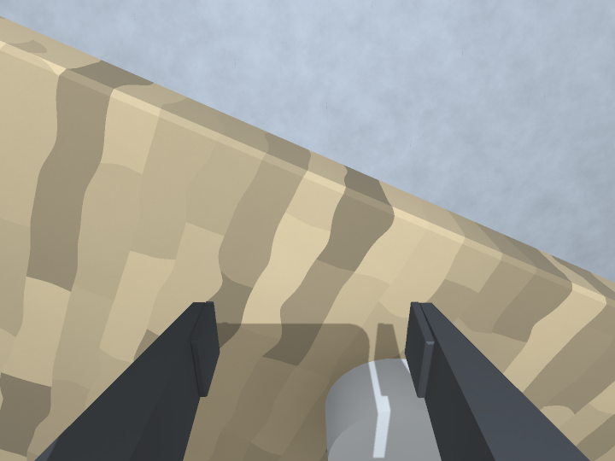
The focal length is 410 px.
What depth does the camera see the cap at (378,416) at?
Maybe 15 cm.
Quick one: depth of the spot at pixel (566,141)?
The depth is 87 cm.
Depth ordering question: the spot at pixel (47,114) in front of the spot at pixel (553,250) relative to the camera? True or false?
True.
